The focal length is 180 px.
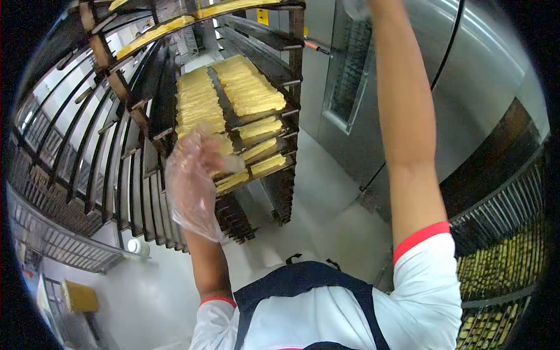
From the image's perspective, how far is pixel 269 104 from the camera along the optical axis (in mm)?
435

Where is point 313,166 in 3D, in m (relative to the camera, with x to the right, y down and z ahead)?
(0.334, -0.155, 1.867)

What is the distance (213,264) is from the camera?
299 mm

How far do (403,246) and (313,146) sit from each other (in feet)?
6.015

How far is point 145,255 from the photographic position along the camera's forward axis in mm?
1189

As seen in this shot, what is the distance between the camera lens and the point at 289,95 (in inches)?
17.85

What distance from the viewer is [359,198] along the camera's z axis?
1606mm

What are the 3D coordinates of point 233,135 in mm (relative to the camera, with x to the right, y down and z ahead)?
(-142, -137, 513)

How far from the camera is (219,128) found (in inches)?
16.46

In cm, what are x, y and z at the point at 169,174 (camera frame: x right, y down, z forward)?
(-16.4, -0.9, 22.8)

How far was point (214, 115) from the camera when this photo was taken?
0.427 m

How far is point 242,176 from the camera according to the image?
2.149 feet

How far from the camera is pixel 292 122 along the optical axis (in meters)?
0.523
